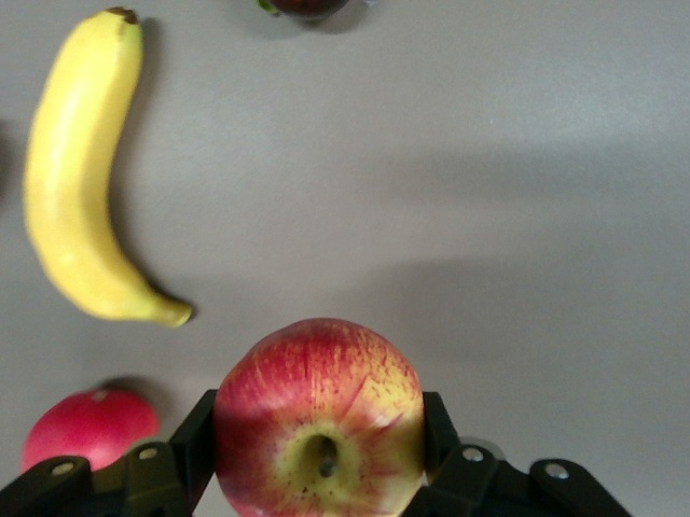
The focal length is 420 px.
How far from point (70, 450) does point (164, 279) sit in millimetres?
117

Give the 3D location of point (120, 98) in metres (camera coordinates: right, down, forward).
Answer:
(-0.132, -0.096, 0.240)

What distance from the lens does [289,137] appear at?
0.869 feet

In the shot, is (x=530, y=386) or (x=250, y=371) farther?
(x=530, y=386)

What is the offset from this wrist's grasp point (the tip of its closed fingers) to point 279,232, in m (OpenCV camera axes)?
(-0.036, -0.083, 0.116)

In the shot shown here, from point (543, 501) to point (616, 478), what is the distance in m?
0.30

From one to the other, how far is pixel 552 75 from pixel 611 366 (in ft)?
0.68

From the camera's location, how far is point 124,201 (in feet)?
0.91

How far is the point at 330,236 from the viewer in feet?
0.92

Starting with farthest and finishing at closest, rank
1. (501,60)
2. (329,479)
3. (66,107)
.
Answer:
(501,60)
(66,107)
(329,479)

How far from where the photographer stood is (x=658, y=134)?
0.855 feet

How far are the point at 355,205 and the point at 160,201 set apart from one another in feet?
0.43

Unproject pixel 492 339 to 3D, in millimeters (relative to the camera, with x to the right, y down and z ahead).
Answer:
(102, 55, 296)

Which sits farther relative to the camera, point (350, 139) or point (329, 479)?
point (350, 139)

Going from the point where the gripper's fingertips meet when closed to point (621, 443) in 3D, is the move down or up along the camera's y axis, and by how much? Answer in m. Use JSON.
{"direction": "down", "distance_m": 0.075}

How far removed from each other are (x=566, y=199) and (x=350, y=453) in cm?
22.7

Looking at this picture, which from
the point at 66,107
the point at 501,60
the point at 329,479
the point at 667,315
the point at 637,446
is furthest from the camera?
the point at 637,446

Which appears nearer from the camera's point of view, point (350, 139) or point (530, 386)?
point (350, 139)

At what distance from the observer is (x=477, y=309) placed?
0.29 metres

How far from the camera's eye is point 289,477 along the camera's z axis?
125mm

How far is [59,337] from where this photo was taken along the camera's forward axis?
0.30 m

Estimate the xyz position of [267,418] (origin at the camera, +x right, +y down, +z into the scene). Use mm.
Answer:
(-24, 46, 123)

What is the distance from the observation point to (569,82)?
0.25 m

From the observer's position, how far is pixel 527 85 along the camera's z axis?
255mm

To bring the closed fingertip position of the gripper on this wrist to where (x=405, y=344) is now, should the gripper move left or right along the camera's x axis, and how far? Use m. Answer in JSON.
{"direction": "right", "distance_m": 0.051}

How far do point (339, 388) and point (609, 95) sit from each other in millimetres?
253

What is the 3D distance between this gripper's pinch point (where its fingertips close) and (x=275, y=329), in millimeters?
140
